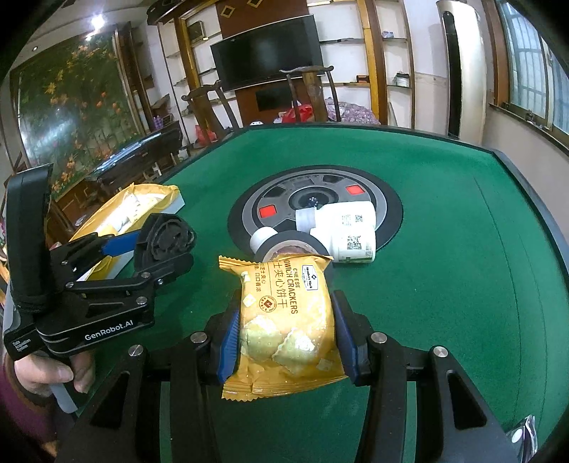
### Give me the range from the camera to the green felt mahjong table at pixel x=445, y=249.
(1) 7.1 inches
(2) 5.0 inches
1

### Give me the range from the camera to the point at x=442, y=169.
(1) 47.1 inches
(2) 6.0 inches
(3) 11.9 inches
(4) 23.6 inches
3

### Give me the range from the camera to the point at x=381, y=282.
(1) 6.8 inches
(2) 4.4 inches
1

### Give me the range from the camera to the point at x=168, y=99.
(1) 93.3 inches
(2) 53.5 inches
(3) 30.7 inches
1

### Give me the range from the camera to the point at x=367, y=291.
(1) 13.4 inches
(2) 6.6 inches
2

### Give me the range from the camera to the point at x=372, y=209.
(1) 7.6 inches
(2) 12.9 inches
1

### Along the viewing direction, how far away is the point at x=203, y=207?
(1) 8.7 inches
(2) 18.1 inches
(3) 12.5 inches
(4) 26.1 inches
3

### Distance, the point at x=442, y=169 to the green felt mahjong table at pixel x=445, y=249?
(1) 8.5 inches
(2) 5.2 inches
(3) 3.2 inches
1

